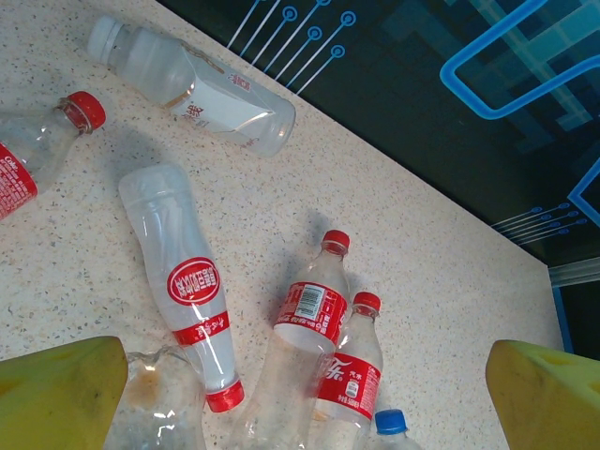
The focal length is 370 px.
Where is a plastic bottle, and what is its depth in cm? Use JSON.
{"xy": [178, 77], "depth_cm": 33.0}
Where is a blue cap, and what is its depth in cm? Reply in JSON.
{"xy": [390, 422], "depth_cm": 36.8}
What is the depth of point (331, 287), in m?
0.352
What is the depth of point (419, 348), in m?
0.490
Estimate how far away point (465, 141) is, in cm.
55.4
